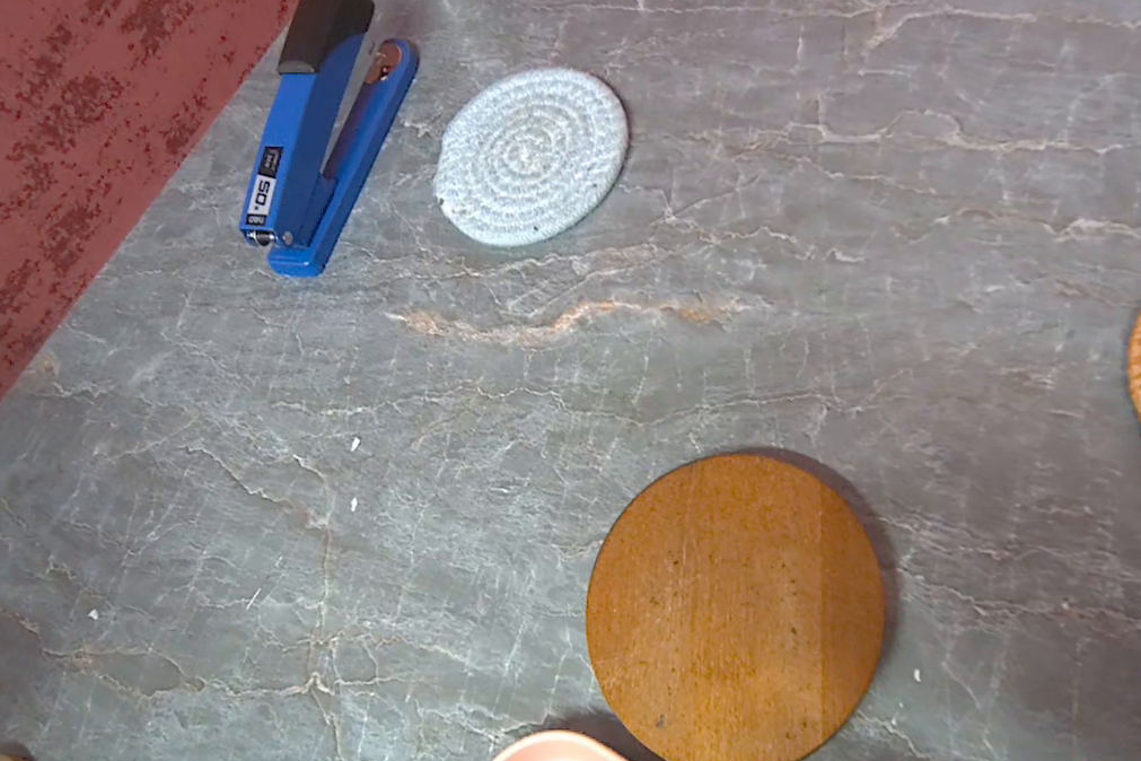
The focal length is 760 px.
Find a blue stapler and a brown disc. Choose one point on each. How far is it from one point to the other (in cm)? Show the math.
Blue stapler: pixel (314, 164), depth ~ 39.8 cm
Brown disc: pixel (735, 587), depth ~ 27.6 cm
Gap in the image plane ~ 28.3 cm
Depth gap = 39.8 - 27.6 = 12.2 cm
Total distance = sqrt(gap in the image plane**2 + depth gap**2) = sqrt(28.3**2 + 12.2**2) = 30.8 cm
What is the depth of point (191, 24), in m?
0.508
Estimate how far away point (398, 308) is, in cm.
38.3
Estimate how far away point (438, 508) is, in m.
0.333
